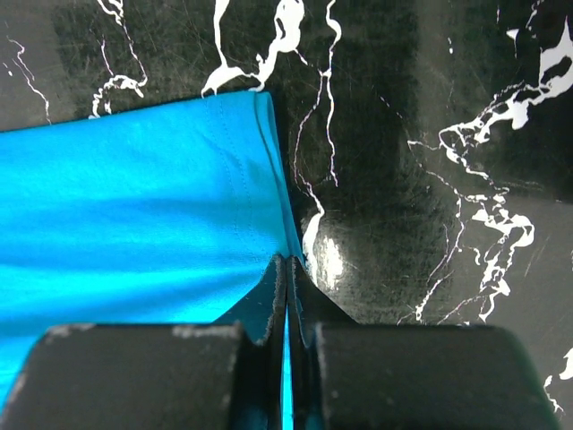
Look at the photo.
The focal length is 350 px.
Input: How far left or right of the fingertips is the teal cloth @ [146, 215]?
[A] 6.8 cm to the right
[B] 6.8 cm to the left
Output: B
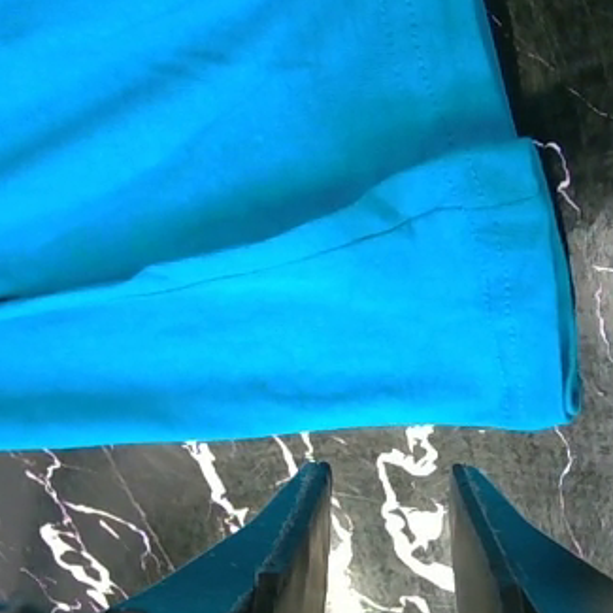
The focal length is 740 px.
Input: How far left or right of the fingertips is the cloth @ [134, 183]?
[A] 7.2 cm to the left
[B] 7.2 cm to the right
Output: A
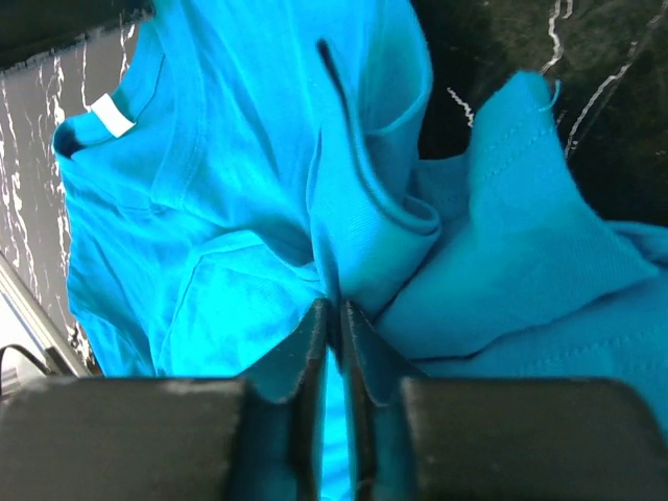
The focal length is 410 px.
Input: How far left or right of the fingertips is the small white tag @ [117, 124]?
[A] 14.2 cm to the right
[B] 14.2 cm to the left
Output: B
